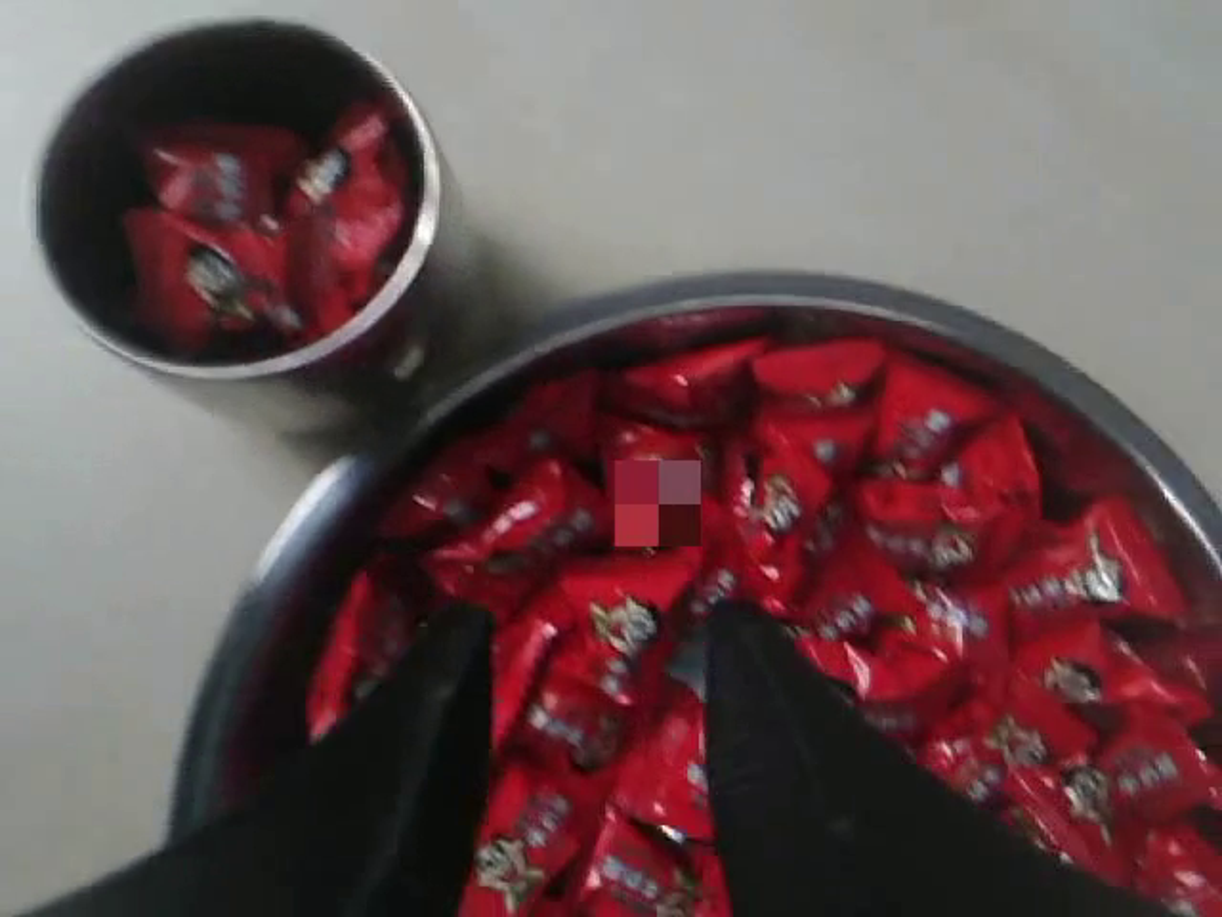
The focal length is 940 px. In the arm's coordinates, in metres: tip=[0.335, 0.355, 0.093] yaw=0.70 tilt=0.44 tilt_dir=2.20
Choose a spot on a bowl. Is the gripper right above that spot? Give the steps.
Bowl: pixel (249, 71)
Where the gripper would land: (585, 599)
Error right in the image ≈ -0.064 m
Error up in the image ≈ 0.100 m
Image right, in the arm's axes = (cos(yaw), sin(yaw)) = (cos(0.70), sin(0.70)) = (0.765, 0.644)
Image up, in the arm's axes = (-sin(yaw), cos(yaw)) = (-0.644, 0.765)
Move = error right × image right + error up × image up = -0.064 × (0.765, 0.644) + 0.100 × (-0.644, 0.765) = (-0.113, 0.035) m
Goal = tip + move = (0.335, 0.355) + (-0.113, 0.035) = (0.222, 0.390) m
Distance to move = √((-0.113)² + 0.035²) = 0.118 m
Lined up (within 0.02 m)? 0.118 ≥ 0.02, so no
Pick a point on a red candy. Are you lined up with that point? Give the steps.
Red candy: pixel (1096, 564)
Where the gripper would land: (585, 599)
Error right in the image ≈ 0.117 m
Error up in the image ≈ 0.009 m
Image right, in the arm's axes = (cos(yaw), sin(yaw)) = (cos(0.70), sin(0.70)) = (0.765, 0.644)
Image up, in the arm's axes = (-sin(yaw), cos(yaw)) = (-0.644, 0.765)
Move = error right × image right + error up × image up = 0.117 × (0.765, 0.644) + 0.009 × (-0.644, 0.765) = (0.084, 0.082) m
Goal = tip + move = (0.335, 0.355) + (0.084, 0.082) = (0.419, 0.437) m
Distance to move = √(0.084² + 0.082²) = 0.117 m
Lined up (within 0.02 m)? 0.117 ≥ 0.02, so no
